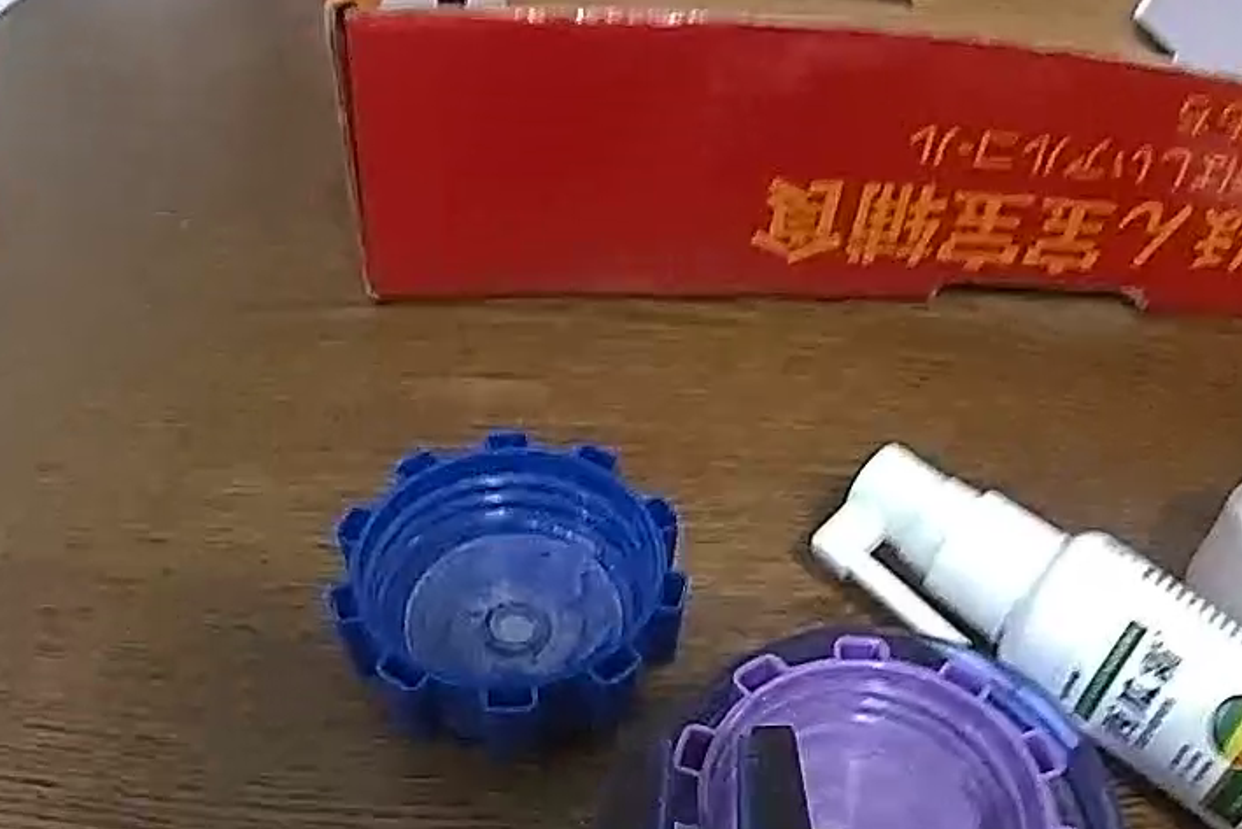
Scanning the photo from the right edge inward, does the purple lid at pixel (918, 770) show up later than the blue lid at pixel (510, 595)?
no

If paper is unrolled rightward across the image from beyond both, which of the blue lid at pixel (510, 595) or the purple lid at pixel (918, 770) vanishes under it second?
the purple lid

